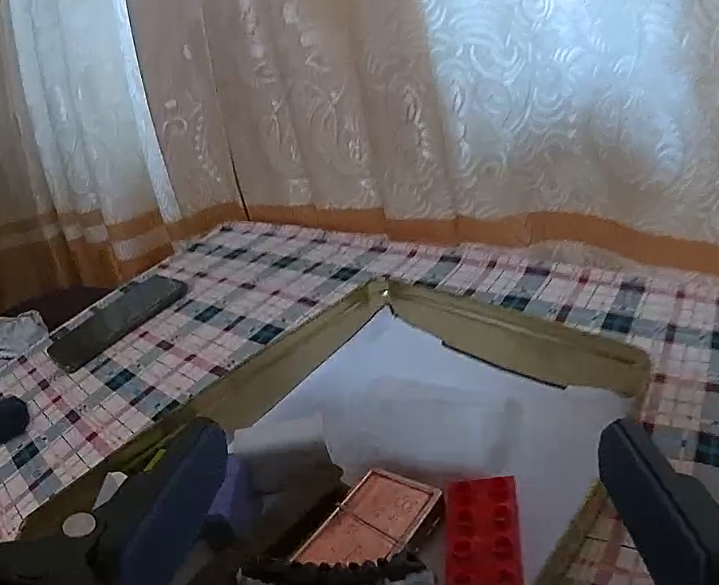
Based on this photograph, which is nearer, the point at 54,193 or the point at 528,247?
the point at 528,247

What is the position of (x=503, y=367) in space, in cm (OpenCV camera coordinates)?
(8.8, 4.7, 29.2)

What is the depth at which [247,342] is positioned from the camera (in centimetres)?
39.5

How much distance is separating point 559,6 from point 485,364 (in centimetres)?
29.2

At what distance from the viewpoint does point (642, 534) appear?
77mm

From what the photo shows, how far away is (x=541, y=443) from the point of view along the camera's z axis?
0.792 feet

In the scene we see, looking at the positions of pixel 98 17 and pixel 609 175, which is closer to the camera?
pixel 609 175

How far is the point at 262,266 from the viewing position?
0.518 metres

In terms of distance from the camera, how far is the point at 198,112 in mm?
581

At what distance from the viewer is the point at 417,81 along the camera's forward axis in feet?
1.309

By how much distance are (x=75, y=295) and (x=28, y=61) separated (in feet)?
1.708

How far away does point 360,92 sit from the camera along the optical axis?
0.444 metres

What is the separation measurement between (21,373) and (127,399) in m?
0.172

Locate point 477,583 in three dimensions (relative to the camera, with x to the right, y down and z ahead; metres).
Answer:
(0.043, 0.113, 0.162)

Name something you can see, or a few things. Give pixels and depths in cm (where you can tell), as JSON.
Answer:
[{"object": "red brick", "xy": [485, 534], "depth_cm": 18.1}, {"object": "pink box", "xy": [374, 518], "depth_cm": 19.9}, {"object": "clear plastic box", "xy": [422, 414]}]

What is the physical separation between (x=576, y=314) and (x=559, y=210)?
0.373 ft

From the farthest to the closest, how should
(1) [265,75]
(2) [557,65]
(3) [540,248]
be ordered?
1. (1) [265,75]
2. (3) [540,248]
3. (2) [557,65]

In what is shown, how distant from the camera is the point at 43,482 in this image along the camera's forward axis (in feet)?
0.908
